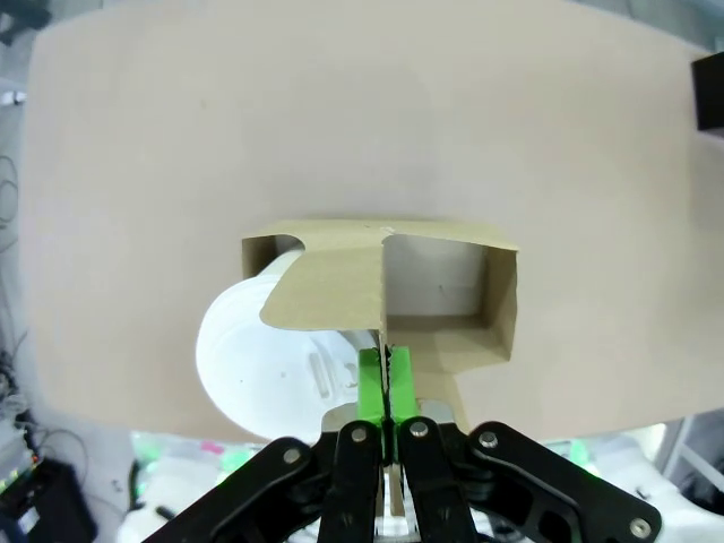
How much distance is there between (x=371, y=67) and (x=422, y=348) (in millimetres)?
317

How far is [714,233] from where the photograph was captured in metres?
0.450

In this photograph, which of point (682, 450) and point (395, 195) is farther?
point (682, 450)

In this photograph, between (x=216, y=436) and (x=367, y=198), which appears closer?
(x=367, y=198)

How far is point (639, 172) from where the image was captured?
0.439 m

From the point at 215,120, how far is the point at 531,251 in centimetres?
40.3

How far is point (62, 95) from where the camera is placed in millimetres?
425

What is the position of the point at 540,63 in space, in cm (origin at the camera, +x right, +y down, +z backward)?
(21.6, -25.9, -42.0)

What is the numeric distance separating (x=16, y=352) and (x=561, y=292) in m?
2.158

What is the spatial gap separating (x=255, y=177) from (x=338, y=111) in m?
0.120

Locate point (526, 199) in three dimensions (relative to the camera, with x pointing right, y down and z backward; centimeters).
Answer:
(19.3, -9.1, -45.0)

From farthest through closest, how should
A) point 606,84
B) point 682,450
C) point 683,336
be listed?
point 682,450 → point 683,336 → point 606,84

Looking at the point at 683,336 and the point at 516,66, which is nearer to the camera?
the point at 516,66

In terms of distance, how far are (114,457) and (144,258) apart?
1.591m

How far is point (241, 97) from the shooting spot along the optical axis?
431 millimetres

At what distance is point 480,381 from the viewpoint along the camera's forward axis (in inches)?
19.25

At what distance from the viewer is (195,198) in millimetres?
452

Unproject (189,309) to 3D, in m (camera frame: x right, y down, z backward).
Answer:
(-0.212, 0.039, -0.475)

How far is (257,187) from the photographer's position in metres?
0.450

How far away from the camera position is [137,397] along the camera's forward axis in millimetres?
499

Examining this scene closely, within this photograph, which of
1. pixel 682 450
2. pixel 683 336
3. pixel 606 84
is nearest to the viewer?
pixel 606 84

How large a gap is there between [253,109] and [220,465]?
0.593m

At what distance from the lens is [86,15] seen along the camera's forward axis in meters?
0.404
